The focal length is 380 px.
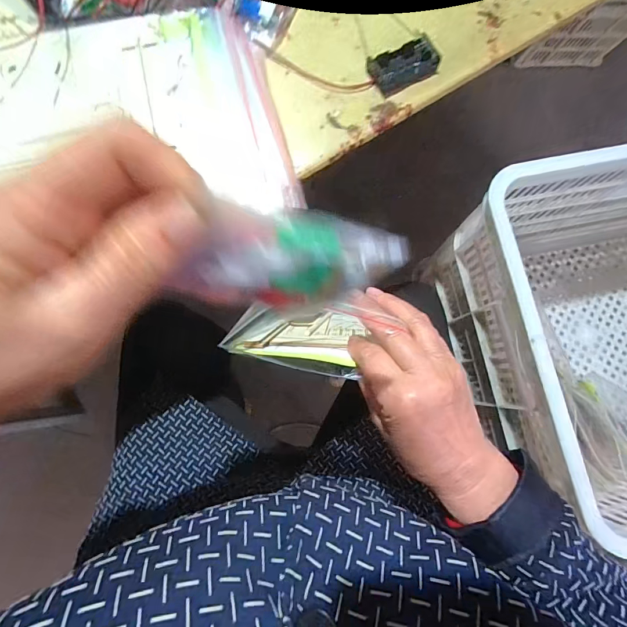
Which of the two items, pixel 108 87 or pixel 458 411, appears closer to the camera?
pixel 458 411

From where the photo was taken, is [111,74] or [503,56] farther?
[503,56]

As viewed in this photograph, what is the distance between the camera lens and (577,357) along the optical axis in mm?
704

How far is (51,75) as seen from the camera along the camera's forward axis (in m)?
0.288

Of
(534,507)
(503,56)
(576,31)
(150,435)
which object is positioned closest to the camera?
(534,507)

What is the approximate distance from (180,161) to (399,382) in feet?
0.598

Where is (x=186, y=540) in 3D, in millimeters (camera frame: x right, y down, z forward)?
(-58, 103, 171)

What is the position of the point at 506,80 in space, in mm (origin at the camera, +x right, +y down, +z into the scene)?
(592, -713, 1162)

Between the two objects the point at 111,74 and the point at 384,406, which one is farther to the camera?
the point at 111,74

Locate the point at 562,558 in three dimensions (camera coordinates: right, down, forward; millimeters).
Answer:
(155, 153, 236)

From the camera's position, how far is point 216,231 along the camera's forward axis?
0.139 metres

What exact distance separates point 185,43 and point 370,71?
0.159 meters

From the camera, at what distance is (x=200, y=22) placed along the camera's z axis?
0.996 ft

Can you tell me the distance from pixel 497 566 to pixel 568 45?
1383 millimetres

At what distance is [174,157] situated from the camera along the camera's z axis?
128 millimetres

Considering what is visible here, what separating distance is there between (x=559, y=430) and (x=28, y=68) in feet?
1.860

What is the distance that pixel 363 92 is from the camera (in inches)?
13.35

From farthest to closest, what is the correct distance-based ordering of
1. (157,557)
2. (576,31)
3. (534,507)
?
(576,31) → (534,507) → (157,557)

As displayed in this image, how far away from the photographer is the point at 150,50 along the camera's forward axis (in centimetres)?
29.5

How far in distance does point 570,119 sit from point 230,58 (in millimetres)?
1214

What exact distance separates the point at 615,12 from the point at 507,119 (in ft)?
1.061

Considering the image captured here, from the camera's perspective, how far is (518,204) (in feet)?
1.673

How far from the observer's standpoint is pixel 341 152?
332mm
